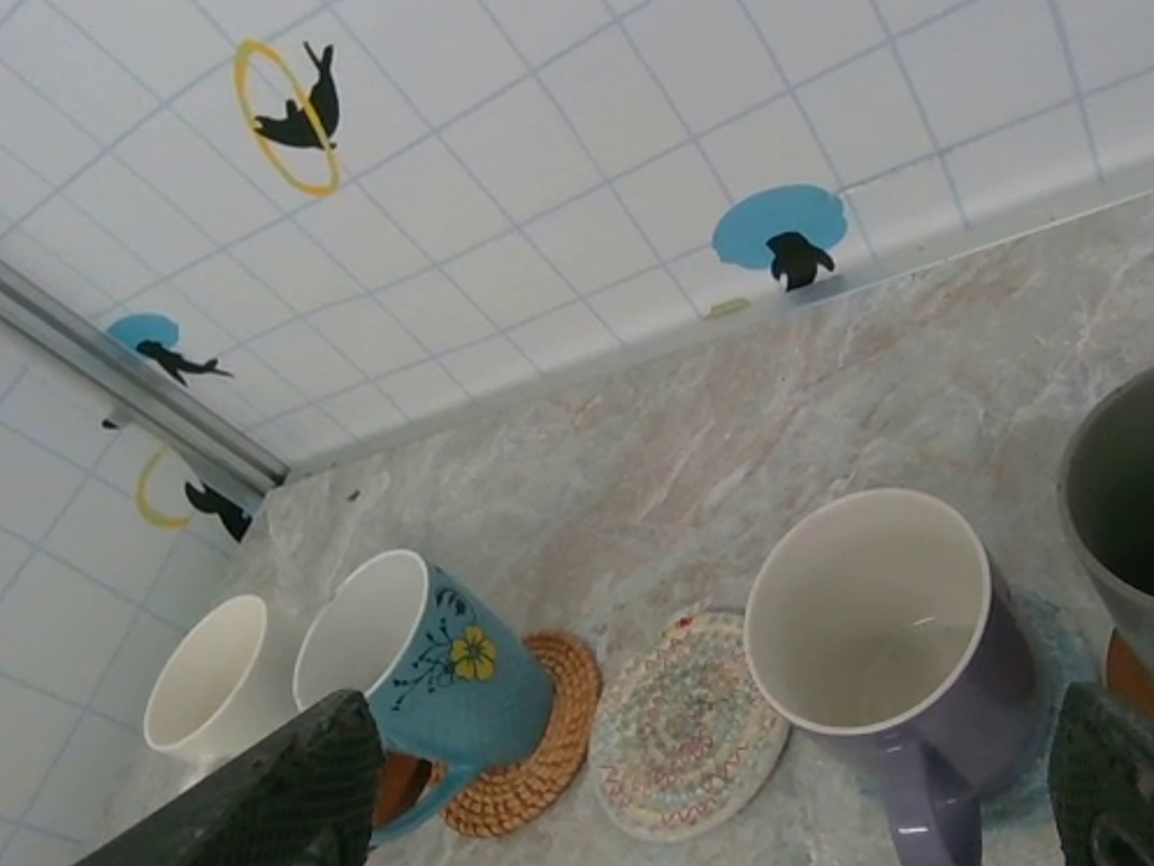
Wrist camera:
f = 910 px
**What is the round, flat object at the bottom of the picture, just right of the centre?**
It is a round woven coaster with nothing on it.

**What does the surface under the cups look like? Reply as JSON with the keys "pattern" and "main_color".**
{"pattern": "marbled", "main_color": "grey"}

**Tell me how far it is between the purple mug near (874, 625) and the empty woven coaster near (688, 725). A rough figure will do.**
104 mm

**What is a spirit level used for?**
A spirit level is used to check whether a surface is perfectly horizontal or vertical.

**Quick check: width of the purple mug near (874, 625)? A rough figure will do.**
72 mm

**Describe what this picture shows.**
Several cups and some round coasters sit on a marbled surface, with white gridded walls decorated with dark sea animals behind them and dark gripper fingers at the bottom edge.

